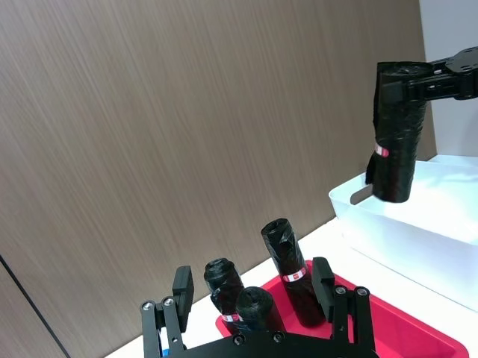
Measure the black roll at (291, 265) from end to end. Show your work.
Actual size ~ 16.2 cm
Endpoints: (272, 221), (317, 324)
Apparent size = sqrt((317 - 272)**2 + (324 - 221)**2) = 112 px
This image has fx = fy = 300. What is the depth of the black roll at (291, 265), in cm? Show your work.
Depth = focal length * actual size / apparent size = 300 * 16.2 / 112 = 43.4 cm
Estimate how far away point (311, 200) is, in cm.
67.1
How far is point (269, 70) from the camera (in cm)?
58.2
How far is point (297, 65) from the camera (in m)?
0.610
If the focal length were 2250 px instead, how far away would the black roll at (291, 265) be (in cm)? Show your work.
Depth = focal length * actual size / apparent size = 2250 * 16.2 / 112 = 325.4 cm
